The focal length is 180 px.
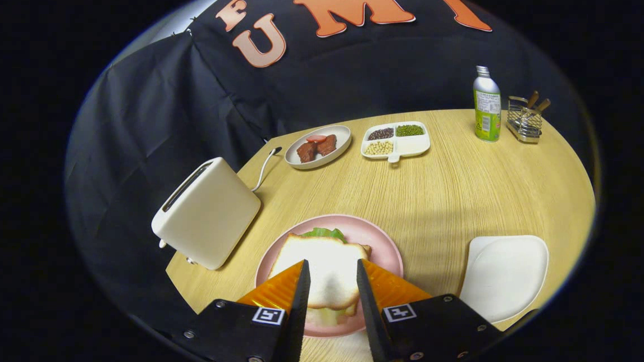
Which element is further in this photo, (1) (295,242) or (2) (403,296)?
(1) (295,242)

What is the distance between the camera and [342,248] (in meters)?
0.189

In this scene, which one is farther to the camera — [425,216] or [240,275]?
[240,275]

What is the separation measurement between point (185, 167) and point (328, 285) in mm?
1008

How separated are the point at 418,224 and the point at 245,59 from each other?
109.1cm

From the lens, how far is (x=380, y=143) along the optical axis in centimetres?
40.4

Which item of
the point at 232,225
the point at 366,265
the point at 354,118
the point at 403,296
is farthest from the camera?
the point at 354,118

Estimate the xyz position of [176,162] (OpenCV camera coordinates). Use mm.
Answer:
(-772, -121, 748)

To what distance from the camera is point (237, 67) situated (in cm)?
76.1

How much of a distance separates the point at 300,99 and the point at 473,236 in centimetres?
88.0

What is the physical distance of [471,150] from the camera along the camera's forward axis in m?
0.286

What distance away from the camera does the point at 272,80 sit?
77.2cm

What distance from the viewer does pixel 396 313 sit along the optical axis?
0.056m

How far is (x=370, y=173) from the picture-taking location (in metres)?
0.363

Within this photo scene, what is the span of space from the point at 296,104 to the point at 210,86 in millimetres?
608

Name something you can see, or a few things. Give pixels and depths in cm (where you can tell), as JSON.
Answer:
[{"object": "green bottle", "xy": [487, 106]}, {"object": "wire holder", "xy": [525, 122]}, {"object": "white toaster", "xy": [205, 211], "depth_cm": 28.0}, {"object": "white tray", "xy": [505, 275]}, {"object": "round wooden table", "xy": [472, 185], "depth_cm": 23.2}, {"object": "pink plate", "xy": [385, 246], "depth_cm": 20.9}]

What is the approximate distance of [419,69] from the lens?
446 mm

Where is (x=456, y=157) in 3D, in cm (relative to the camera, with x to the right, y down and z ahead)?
(26.4, -5.5, 29.1)
